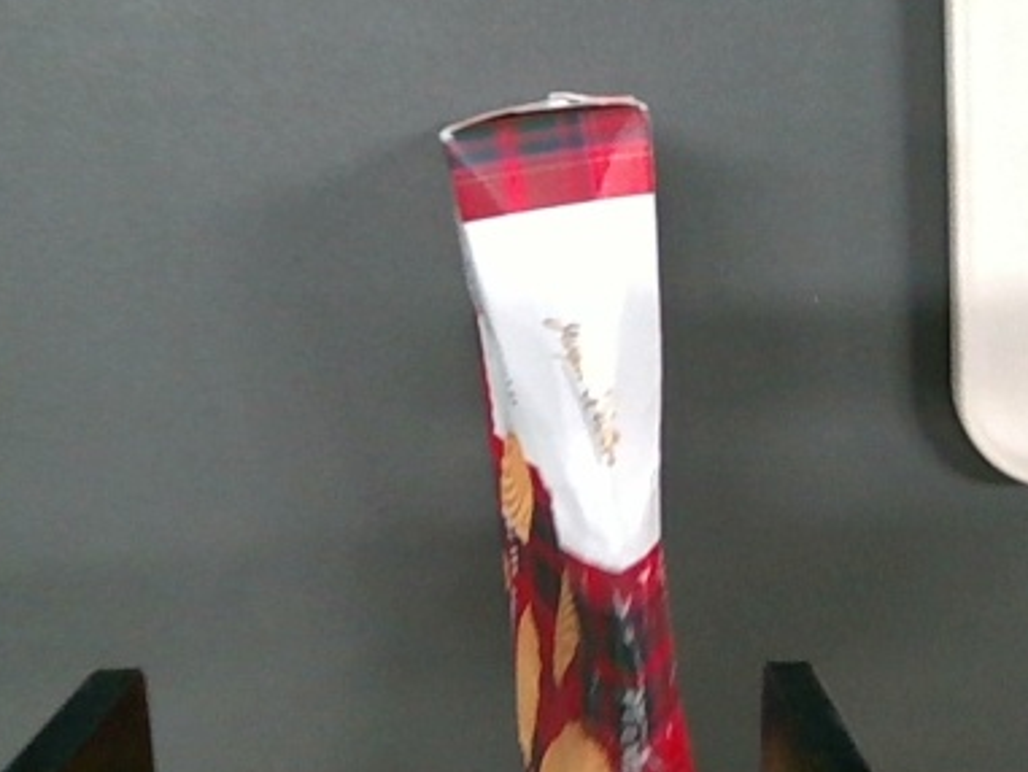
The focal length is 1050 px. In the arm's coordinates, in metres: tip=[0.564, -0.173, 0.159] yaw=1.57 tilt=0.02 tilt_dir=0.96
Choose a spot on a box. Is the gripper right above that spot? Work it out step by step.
Box: pixel (576, 489)
Spot straight below the gripper: (474, 424)
Gap right in the image ≈ 0.024 m
Gap up in the image ≈ 0.014 m (measured parallel to the ground, though from here the point appears below the landing spot)
Image right, in the arm's axes = (cos(yaw), sin(yaw)) = (cos(1.57), sin(1.57)) = (0.001, 1.000)
Image up, in the arm's axes = (-sin(yaw), cos(yaw)) = (-1.000, 0.001)
Move = gap right · image right + gap up · image up = 0.024 · (0.001, 1.000) + 0.014 · (-1.000, 0.001) = (-0.014, 0.024) m
Target = tip + move = (0.564, -0.173) + (-0.014, 0.024) = (0.550, -0.149) m
Distance to move = √((-0.014)² + 0.024²) = 0.028 m
Lined up (within 0.02 m)? 0.028 ≥ 0.02, so no
